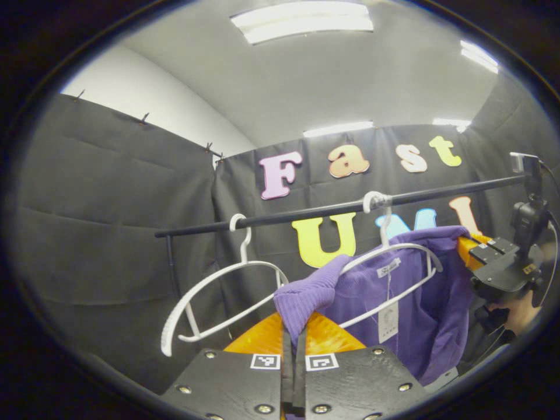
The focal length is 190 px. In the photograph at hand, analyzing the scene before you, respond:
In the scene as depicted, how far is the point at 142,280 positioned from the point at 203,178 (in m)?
0.791

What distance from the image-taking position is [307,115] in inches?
84.84

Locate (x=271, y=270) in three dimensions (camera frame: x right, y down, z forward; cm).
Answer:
(-4.5, 34.2, 88.8)

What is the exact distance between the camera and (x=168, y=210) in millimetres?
851

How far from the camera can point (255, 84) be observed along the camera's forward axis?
1.537 meters

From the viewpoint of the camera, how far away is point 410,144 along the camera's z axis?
89.1 cm

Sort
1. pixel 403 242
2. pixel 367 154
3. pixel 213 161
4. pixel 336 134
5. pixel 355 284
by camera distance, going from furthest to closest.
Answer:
pixel 213 161
pixel 336 134
pixel 367 154
pixel 403 242
pixel 355 284

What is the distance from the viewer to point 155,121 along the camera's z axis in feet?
3.216

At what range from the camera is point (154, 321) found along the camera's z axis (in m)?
0.563

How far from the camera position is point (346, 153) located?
102.5 centimetres

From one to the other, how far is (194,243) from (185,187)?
0.369 m

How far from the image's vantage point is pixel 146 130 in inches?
30.09

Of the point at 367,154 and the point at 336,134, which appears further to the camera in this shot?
the point at 336,134

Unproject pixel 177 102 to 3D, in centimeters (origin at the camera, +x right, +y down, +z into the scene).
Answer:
(-92.6, -107.8, 121.2)

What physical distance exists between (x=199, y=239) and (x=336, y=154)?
0.972 meters

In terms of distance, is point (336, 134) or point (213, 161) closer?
point (336, 134)

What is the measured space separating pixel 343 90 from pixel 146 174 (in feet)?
7.022

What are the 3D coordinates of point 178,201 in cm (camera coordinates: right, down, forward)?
(-55.9, -5.4, 91.7)

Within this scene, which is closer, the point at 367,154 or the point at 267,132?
the point at 367,154

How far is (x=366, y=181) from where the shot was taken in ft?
3.043

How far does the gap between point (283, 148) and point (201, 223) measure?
0.745 meters

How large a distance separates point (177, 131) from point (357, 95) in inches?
79.07

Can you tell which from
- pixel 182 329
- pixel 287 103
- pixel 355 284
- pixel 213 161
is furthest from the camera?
pixel 287 103
